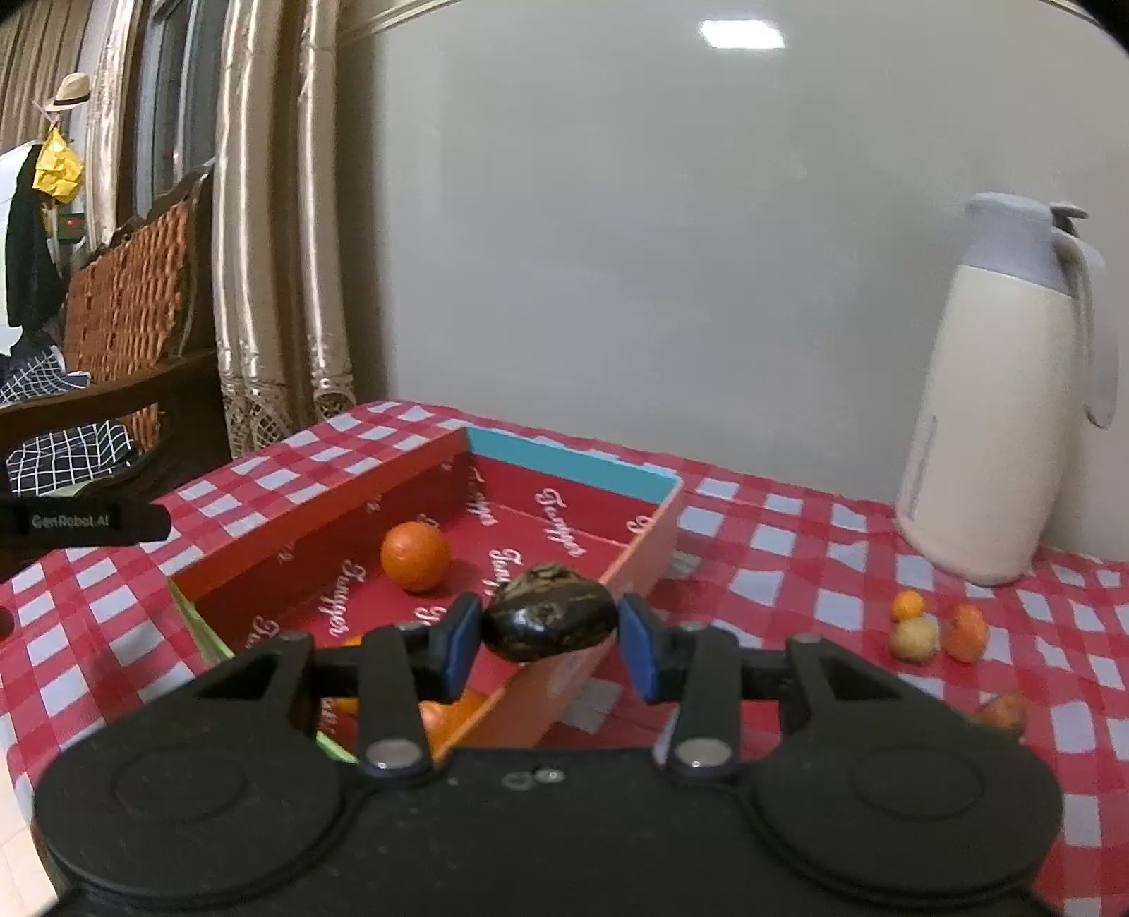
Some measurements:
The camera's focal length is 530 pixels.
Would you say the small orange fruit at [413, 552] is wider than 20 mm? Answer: Yep
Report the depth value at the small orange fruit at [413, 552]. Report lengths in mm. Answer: It's about 279 mm away.
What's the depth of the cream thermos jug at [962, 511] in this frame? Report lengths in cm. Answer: About 27.4 cm from the camera.
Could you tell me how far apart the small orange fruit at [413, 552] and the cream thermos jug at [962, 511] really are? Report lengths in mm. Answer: Around 353 mm, point to point.
